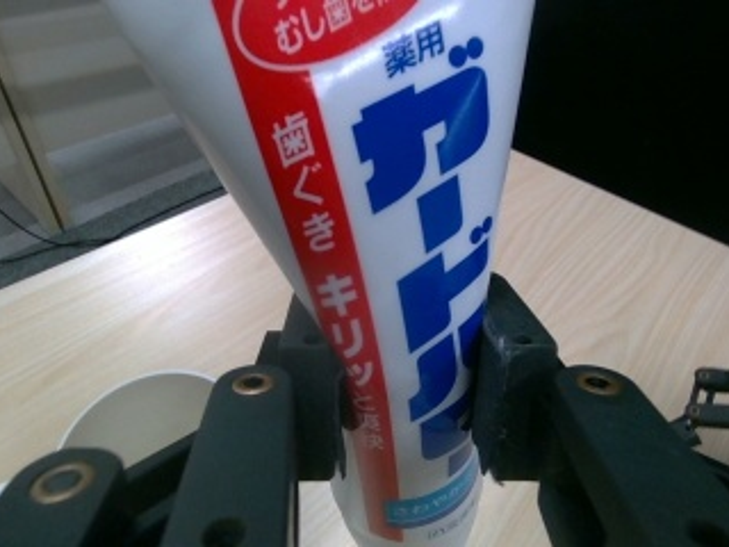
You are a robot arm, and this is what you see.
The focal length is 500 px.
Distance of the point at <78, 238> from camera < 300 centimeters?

yes

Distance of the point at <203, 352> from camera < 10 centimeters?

no

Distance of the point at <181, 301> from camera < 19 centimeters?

no

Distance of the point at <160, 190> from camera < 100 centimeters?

no

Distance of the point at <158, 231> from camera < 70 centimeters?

yes

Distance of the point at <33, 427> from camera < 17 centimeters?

no

